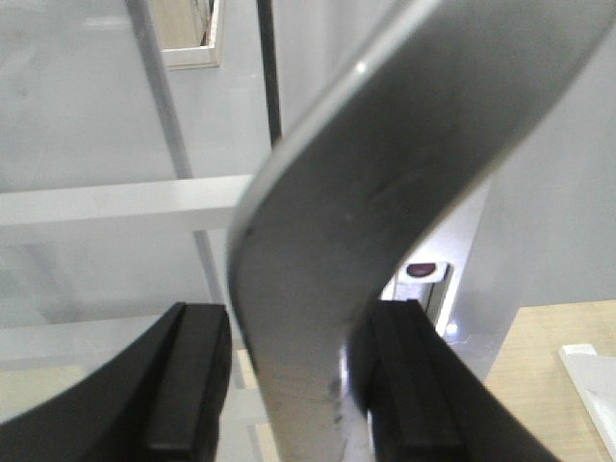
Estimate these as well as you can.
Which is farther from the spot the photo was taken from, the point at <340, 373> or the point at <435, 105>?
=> The point at <340, 373> sits farther back.
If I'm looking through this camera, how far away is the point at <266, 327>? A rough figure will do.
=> Approximately 3 inches.
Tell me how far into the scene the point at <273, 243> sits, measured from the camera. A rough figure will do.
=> 3 inches, roughly.
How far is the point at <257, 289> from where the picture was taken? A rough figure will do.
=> Close to 3 inches.
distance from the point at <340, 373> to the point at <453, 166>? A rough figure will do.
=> Close to 2 inches.
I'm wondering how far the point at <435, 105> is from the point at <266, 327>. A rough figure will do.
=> It comes to 2 inches.
